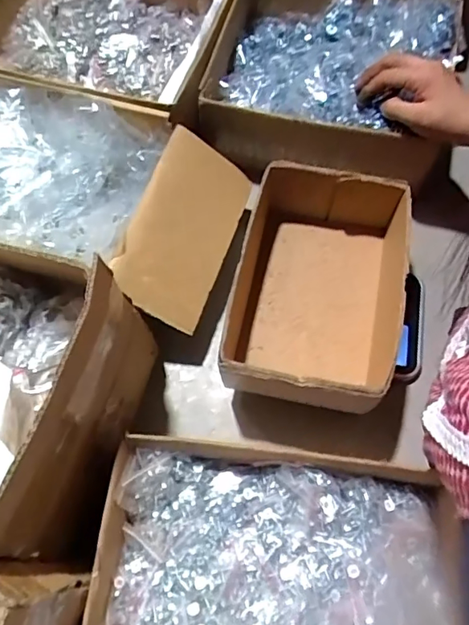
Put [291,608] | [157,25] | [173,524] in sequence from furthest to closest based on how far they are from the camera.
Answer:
[157,25], [173,524], [291,608]

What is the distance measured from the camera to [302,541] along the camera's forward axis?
18.04 inches

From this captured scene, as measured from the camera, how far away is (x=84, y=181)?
647mm

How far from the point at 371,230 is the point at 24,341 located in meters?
0.420

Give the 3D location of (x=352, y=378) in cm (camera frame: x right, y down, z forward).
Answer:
(13.2, 7.4, 56.0)

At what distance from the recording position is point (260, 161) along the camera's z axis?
2.299ft

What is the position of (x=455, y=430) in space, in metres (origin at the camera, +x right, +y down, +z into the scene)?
(0.131, 0.070, 0.297)

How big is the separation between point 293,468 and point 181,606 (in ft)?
0.507

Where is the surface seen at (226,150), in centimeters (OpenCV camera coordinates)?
(-1.1, -22.4, 69.6)

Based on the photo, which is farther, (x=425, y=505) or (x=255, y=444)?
(x=255, y=444)

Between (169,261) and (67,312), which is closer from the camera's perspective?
(67,312)

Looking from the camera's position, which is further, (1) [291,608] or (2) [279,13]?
(2) [279,13]

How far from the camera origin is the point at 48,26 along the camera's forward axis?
76.1 centimetres

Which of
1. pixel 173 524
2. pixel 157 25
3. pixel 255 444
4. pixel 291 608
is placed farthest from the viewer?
pixel 157 25

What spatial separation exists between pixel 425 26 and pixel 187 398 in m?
0.561

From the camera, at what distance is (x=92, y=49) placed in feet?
2.470

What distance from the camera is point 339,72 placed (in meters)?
0.635

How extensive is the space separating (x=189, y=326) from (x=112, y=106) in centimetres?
29.4

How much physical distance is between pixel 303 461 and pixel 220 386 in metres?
0.169

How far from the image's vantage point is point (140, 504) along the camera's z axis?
18.94 inches

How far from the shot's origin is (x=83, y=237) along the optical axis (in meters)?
0.578

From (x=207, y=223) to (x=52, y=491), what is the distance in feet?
1.127

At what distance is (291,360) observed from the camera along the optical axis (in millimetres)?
574
